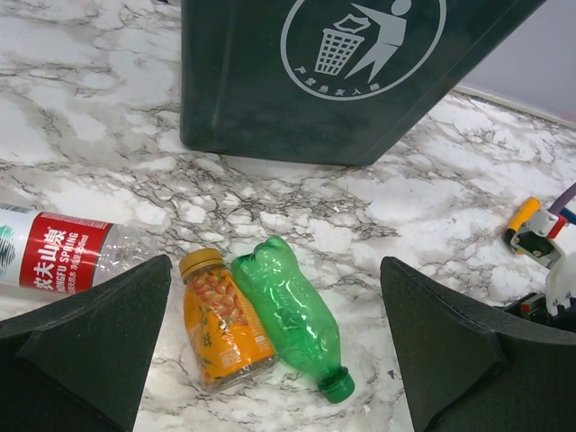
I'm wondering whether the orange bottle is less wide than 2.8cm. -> no
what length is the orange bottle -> 11.4cm
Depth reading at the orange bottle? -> 27.2cm
